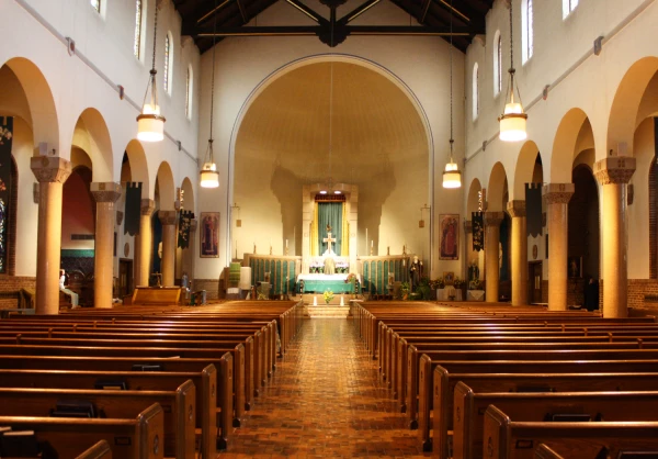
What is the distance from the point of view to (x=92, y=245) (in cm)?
2181

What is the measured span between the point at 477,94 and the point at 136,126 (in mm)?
12081

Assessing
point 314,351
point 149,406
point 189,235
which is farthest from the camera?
point 189,235

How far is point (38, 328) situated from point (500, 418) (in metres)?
6.90

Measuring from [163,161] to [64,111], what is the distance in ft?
25.0

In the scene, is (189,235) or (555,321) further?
(189,235)

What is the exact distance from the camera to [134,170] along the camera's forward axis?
18.7 m

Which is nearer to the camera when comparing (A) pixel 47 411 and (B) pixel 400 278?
(A) pixel 47 411

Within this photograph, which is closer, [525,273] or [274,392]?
[274,392]

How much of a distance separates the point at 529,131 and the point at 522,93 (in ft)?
4.01

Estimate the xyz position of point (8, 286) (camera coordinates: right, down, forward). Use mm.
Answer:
(-7826, 1378, 16031)

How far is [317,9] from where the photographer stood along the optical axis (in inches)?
971

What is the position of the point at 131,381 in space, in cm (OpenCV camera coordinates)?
(-135, 103, 447)

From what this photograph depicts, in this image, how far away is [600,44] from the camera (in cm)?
1227

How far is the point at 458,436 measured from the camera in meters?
4.02

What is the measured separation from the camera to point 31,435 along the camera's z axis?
2732mm

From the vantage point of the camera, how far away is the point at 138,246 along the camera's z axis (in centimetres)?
2044

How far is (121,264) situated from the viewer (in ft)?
75.2

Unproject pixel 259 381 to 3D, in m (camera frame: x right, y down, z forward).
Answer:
(-0.85, 1.84, 7.98)

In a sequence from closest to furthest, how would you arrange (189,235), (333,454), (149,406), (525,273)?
1. (149,406)
2. (333,454)
3. (525,273)
4. (189,235)

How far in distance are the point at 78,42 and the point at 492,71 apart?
41.1 feet

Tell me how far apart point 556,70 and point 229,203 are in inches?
535

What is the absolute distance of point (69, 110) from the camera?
13070 mm
